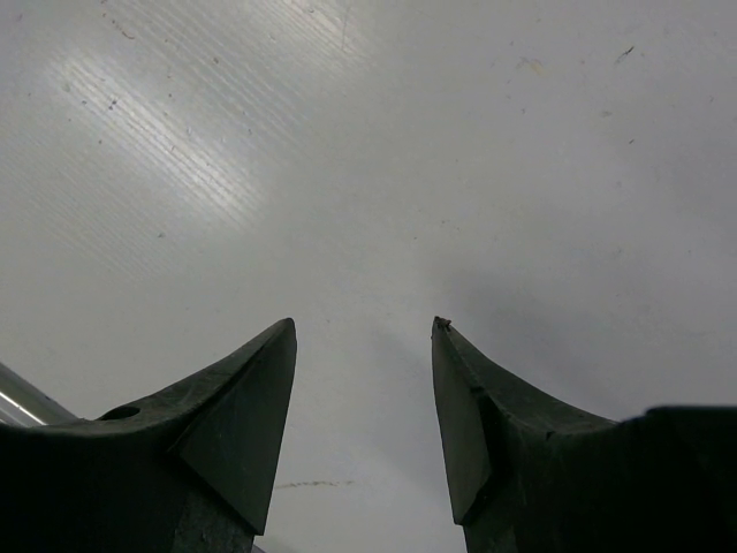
What's the depth to pixel [282, 280]? -> About 26.3cm.
Estimate the distance between the camera and pixel [491, 235]. -> About 25.1cm.
How far from the camera would you say pixel [572, 369] is? -> About 26.6cm.
Please verify whether the lens is less than 55cm from pixel [196, 188]. (yes/no) -> Yes.
What's the camera depth reading for pixel [12, 380]? -> About 28.9cm.
What distance separates pixel [133, 70] from the camera? -> About 24.1cm.
